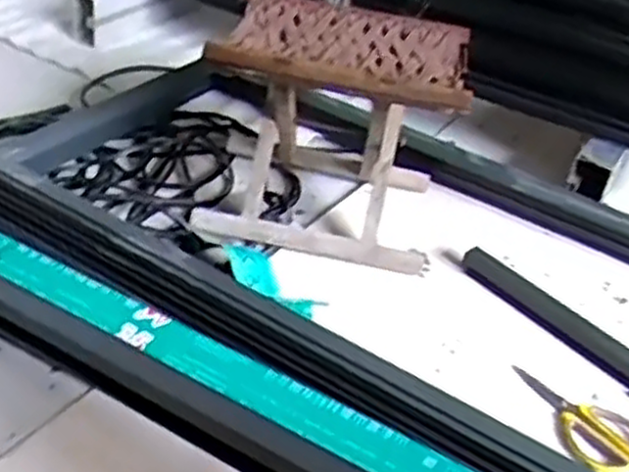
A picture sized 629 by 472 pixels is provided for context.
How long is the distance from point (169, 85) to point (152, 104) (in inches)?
1.65

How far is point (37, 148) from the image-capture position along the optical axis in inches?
47.58

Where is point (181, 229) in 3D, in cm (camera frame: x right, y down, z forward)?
(-18.2, -0.9, 106.1)

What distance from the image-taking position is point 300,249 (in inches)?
42.08

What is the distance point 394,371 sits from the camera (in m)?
0.81

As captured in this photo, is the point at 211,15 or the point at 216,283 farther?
the point at 211,15

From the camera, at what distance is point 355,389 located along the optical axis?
2.656ft

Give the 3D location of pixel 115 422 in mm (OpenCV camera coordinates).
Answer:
(-199, 186, 771)

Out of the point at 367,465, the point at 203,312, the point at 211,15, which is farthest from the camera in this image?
the point at 211,15

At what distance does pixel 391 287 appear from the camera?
3.455 feet

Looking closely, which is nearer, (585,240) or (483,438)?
(483,438)

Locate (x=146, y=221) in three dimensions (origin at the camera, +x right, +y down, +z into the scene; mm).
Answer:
(-235, -20, 1083)

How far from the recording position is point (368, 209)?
43.26 inches

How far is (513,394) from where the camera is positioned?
0.92 m

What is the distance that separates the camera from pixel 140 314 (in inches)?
27.54

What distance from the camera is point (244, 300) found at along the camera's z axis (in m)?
0.87

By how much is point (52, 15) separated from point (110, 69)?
0.29 m

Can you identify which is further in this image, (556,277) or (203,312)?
(556,277)

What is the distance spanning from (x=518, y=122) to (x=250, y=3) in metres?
0.50

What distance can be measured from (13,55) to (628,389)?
3.947 ft

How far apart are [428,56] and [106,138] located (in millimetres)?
543

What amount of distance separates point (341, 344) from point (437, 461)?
0.26m

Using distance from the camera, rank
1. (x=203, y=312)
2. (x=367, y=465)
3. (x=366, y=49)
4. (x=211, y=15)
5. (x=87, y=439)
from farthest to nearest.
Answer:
(x=211, y=15)
(x=366, y=49)
(x=203, y=312)
(x=87, y=439)
(x=367, y=465)
